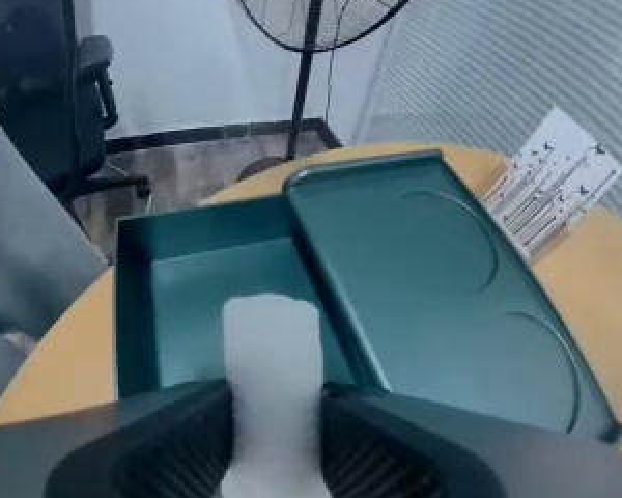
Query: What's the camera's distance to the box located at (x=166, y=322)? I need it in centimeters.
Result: Roughly 20.2 cm
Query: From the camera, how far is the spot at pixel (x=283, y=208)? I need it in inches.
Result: Roughly 8.7 in
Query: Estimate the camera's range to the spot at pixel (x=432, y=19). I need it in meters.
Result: Roughly 0.791 m
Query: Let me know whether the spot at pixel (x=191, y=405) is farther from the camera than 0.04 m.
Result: Yes
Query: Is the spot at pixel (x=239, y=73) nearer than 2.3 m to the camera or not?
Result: Yes
